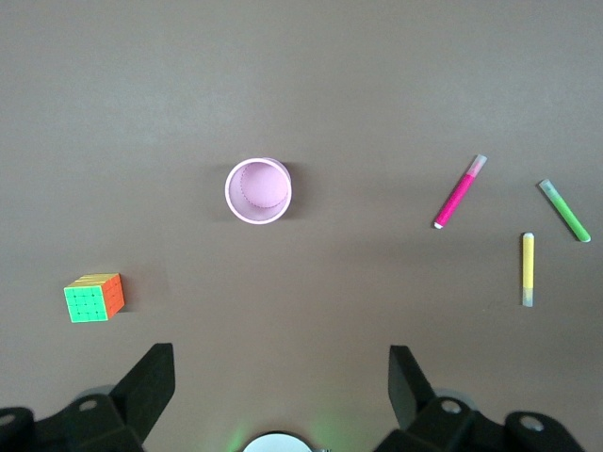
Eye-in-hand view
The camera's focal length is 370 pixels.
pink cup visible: True
